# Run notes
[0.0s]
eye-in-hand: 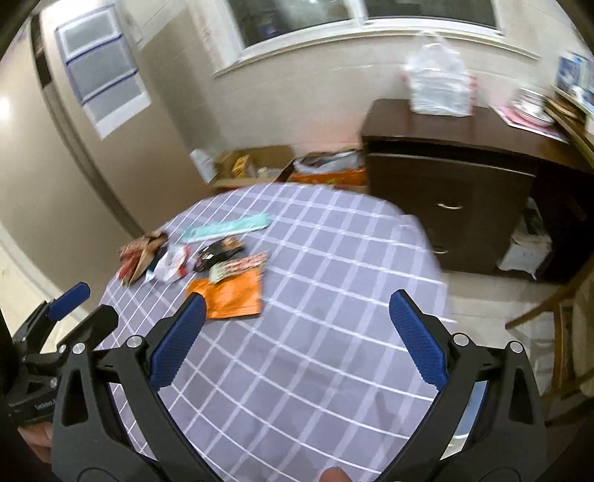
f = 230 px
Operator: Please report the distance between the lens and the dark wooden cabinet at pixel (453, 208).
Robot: 0.618 m.
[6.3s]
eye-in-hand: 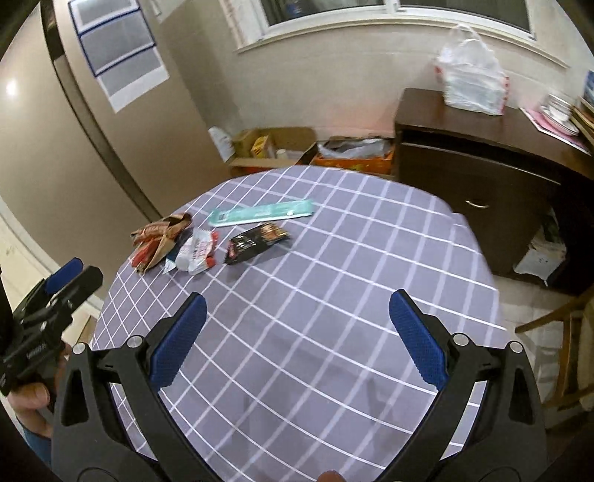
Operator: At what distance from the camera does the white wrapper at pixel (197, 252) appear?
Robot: 0.285 m.
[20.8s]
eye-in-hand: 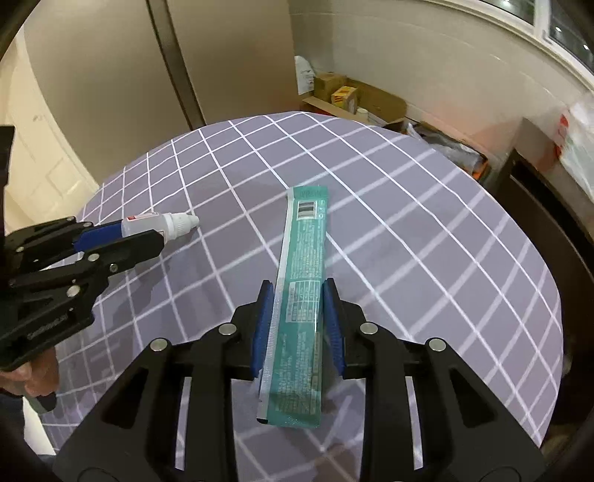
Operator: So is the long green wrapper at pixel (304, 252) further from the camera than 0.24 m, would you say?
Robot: No.
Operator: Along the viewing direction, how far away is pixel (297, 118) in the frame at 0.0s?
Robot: 1.091 m.
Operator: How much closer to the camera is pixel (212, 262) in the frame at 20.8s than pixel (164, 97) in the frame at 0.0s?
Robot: 1.120 m.
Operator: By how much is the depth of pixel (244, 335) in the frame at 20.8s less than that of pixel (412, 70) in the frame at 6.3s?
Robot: 0.607 m.
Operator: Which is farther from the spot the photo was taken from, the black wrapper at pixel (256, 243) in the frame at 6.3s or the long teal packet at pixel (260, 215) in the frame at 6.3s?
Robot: The long teal packet.
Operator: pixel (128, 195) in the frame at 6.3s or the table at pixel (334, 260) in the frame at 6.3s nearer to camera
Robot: The table at pixel (334, 260) in the frame at 6.3s.
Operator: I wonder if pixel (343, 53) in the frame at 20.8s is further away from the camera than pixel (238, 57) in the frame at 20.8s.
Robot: Yes.
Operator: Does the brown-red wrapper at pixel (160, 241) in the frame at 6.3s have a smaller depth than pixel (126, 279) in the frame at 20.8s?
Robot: No.
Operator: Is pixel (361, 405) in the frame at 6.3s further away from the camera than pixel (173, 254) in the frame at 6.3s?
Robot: No.
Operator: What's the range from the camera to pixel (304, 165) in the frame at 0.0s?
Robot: 1.058 m.
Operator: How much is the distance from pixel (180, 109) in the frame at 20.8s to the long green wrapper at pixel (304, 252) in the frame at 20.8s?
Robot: 0.769 m.
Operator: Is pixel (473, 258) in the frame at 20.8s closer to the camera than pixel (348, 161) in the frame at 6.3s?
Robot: Yes.
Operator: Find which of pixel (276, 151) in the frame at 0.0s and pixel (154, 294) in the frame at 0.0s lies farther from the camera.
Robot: Pixel (276, 151) in the frame at 0.0s.
